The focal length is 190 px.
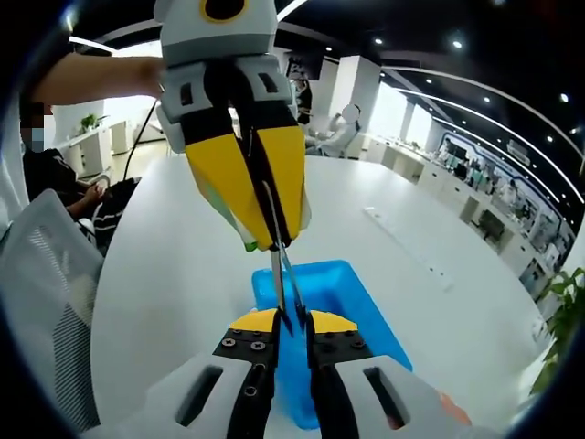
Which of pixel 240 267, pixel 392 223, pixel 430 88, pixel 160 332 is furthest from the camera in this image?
pixel 430 88

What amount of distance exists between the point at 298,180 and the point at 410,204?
70.2cm

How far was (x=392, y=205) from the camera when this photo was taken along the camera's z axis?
1.854ft

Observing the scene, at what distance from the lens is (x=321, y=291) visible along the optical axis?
249 mm

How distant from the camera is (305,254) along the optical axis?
1.027ft

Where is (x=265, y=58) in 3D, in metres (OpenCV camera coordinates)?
(-0.020, -0.114, 0.097)

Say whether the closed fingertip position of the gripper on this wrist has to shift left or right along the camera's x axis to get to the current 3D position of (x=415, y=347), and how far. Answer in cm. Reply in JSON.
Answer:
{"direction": "right", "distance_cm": 16.3}

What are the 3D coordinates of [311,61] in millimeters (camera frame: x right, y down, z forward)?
(153, -1494, 1317)

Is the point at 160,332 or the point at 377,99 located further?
the point at 377,99

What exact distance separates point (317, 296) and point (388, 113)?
5234 mm

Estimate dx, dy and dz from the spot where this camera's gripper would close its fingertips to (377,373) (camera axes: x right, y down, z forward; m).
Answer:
(0.026, -0.008, -0.076)

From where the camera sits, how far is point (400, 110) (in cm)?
393.8

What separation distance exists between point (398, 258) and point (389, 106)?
5114 millimetres

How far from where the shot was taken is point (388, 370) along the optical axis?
47 mm

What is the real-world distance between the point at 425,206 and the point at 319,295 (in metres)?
0.668

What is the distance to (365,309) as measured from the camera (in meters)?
0.197

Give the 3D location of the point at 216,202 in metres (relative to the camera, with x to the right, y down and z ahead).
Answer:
(-0.030, -0.008, 0.070)

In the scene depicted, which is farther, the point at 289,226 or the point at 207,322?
the point at 207,322

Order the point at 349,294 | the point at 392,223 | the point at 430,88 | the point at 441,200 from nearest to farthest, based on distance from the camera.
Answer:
the point at 349,294, the point at 392,223, the point at 441,200, the point at 430,88

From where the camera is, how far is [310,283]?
0.238 metres

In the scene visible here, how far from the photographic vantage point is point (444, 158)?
3563 mm

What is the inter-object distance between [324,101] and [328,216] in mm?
4187

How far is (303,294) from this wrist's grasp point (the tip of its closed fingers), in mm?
121

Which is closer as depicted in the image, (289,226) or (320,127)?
(289,226)

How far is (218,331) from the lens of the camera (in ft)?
0.588

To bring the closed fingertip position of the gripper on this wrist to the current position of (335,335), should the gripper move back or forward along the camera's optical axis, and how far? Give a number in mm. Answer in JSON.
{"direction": "back", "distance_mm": 47}

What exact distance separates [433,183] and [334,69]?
333.2 cm
